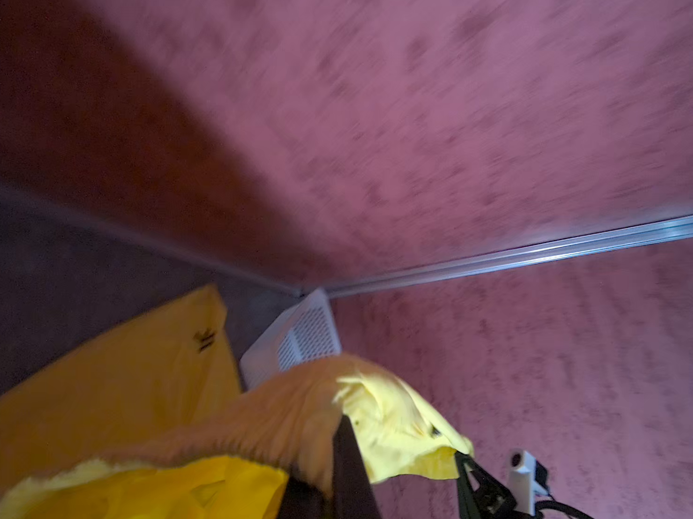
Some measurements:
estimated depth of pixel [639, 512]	0.61 metres
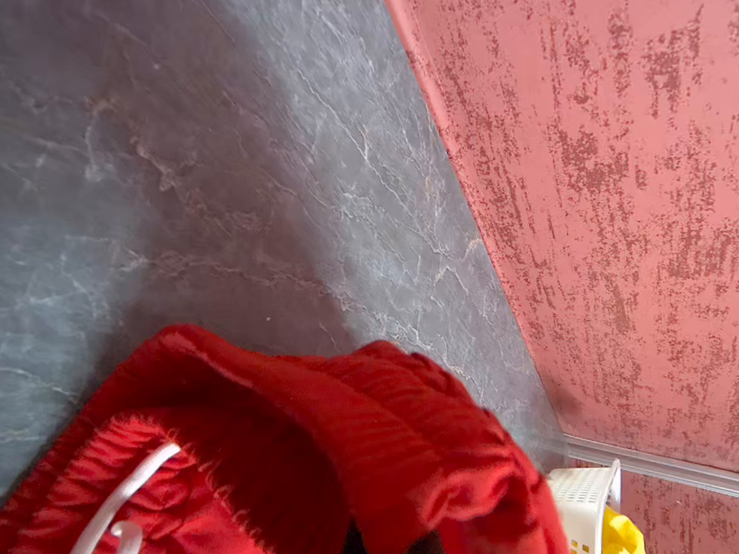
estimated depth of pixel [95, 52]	0.15 metres
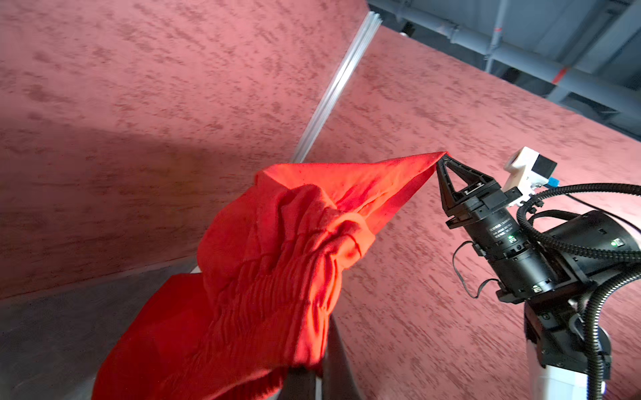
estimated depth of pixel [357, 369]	0.78 metres
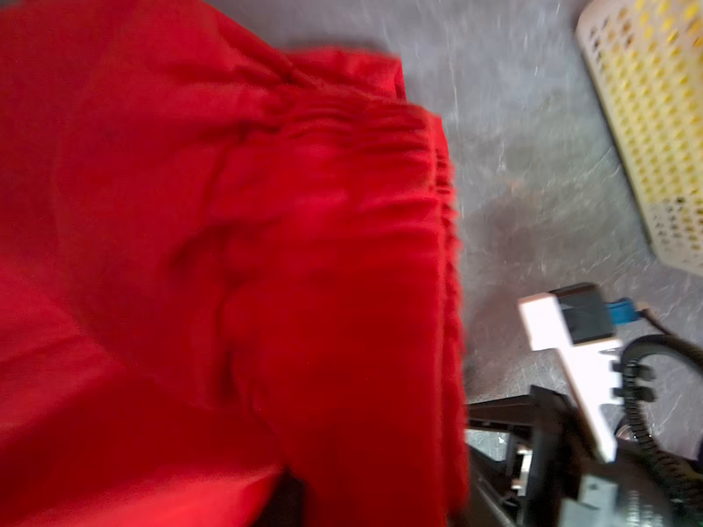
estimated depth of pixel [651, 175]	0.27 metres
